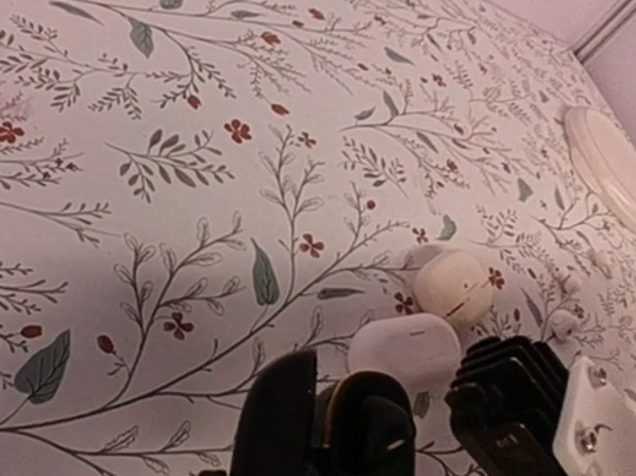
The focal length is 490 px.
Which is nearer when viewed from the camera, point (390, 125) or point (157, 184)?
point (157, 184)

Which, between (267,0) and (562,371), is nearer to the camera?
(562,371)

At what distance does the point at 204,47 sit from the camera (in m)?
0.30

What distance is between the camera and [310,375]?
3.79 inches

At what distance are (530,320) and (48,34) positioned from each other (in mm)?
366

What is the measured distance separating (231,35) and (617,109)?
0.76m

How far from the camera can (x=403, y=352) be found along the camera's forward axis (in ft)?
0.74

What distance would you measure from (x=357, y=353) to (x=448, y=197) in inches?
6.49

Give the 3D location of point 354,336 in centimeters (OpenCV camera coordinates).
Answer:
(1.9, 4.9, 24.6)

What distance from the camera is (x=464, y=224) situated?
338mm

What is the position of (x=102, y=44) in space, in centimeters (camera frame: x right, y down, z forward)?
(-12.7, -11.7, 26.0)

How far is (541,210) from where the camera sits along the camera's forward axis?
40.9cm

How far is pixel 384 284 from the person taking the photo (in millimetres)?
274

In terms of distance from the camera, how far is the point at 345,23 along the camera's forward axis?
402mm

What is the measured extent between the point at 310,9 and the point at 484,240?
0.23 m

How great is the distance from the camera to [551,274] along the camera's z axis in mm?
369

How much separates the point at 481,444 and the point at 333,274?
0.15 m

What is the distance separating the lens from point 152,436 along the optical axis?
0.575 ft

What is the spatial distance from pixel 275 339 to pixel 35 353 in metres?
0.11

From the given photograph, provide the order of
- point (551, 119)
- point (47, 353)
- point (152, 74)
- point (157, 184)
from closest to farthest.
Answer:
point (47, 353), point (157, 184), point (152, 74), point (551, 119)

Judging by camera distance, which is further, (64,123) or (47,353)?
(64,123)

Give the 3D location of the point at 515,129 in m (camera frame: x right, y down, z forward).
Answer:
(0.198, -0.107, 0.462)

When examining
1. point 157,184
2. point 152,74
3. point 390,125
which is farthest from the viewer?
point 390,125
